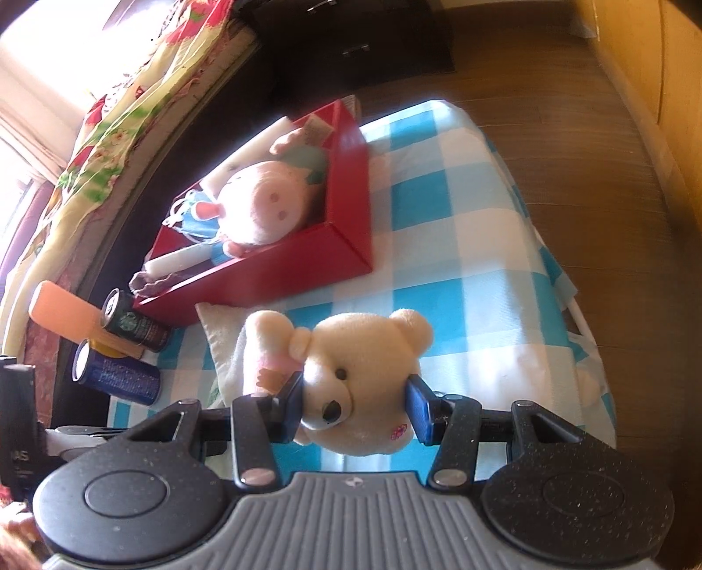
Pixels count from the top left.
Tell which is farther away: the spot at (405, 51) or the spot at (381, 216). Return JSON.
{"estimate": "spot at (405, 51)"}
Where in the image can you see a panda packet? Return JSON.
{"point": null}
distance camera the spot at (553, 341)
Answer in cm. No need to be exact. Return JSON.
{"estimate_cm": 19}
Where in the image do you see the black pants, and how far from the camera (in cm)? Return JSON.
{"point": null, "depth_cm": null}
